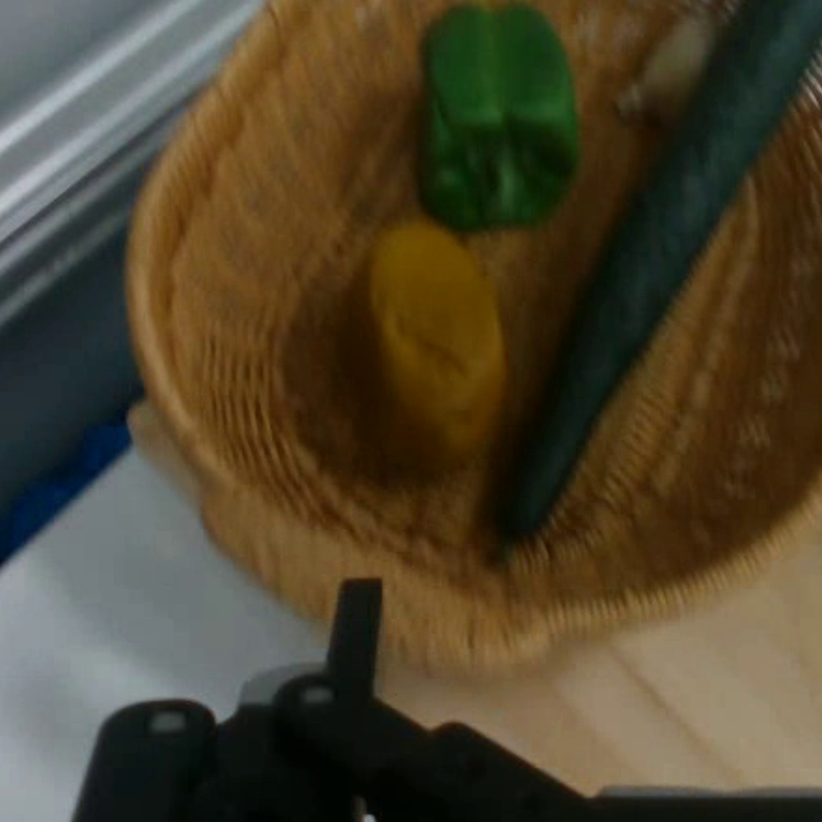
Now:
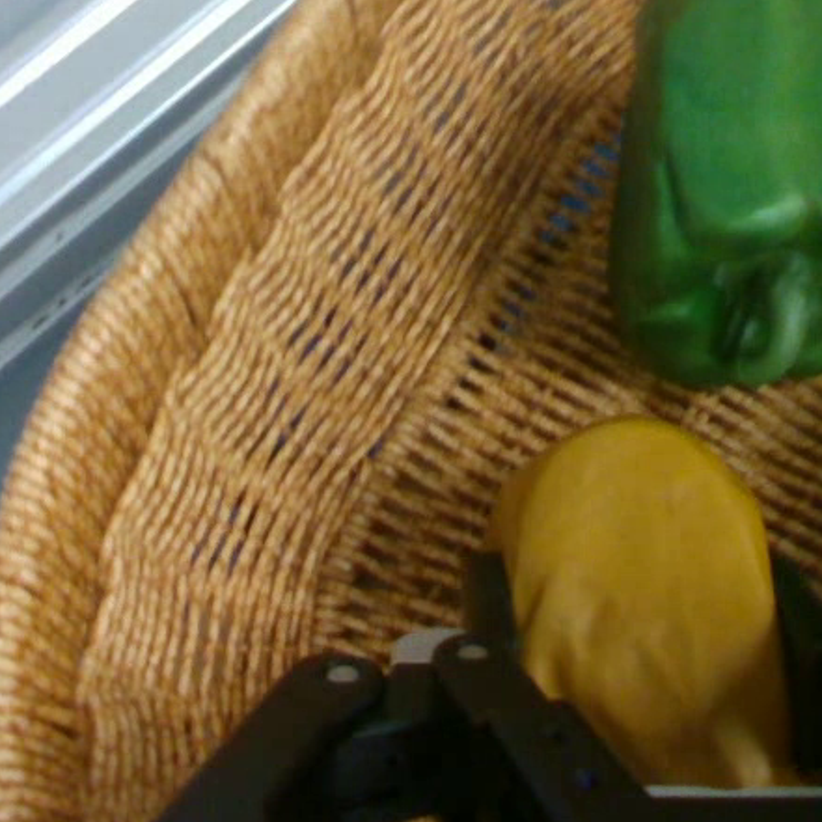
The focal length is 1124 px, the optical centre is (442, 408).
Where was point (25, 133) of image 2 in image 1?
[58, 136]
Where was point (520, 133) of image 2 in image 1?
[363, 113]
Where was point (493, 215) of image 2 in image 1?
[352, 156]
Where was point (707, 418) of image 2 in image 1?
[477, 252]
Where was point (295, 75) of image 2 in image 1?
[252, 55]
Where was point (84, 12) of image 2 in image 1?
[92, 68]
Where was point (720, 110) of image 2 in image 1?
[462, 74]
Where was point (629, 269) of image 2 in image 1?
[425, 160]
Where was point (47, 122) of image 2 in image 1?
[72, 130]
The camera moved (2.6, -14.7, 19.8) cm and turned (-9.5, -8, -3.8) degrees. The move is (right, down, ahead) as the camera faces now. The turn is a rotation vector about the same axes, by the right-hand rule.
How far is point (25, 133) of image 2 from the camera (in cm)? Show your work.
Same point in image 1: (58, 136)
Lens distortion: small
Without the rotation = (58, 136) rotated by (9.5, 8, 3.8) degrees = (235, -78)
Shift in y = -78 - 133 = -211 px
Pixels from centre = -78 - 408 = -486 px
Depth = (focal length × move down - pixels from centre × move ahead) / shift = (1124 × (-14.7) - (-486) × 19.8) / (-211) = (-16522.8 - (-9622.8)) / (-211) = -6900 / (-211) = 32.7 cm
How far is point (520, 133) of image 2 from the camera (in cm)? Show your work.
Same point in image 1: (363, 113)
Lens distortion: small
Without the rotation = (363, 113) rotated by (9.5, 8, 3.8) degrees = (548, -98)
Shift in y = -98 - 133 = -231 px
Pixels from centre = -98 - 408 = -506 px
Depth = (focal length × move down - pixels from centre × move ahead) / shift = (1124 × (-14.7) - (-506) × 19.8) / (-231) = (-16522.8 - (-10018.8)) / (-231) = -6504 / (-231) = 28.2 cm
